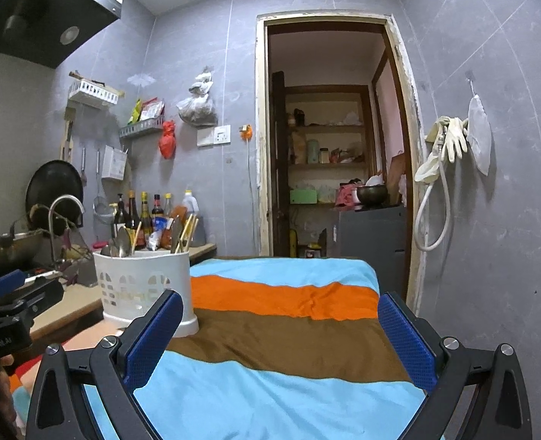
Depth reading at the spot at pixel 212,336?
31.0 centimeters
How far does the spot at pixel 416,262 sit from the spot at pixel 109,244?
113.1 centimeters
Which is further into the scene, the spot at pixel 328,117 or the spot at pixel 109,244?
the spot at pixel 328,117
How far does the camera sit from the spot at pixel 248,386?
19.9 centimeters
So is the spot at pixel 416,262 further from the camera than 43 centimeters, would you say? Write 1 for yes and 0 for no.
1
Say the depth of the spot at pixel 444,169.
71.3 centimeters
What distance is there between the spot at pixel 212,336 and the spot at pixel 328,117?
236.0 centimeters
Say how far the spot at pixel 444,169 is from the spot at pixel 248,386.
94.2 centimeters
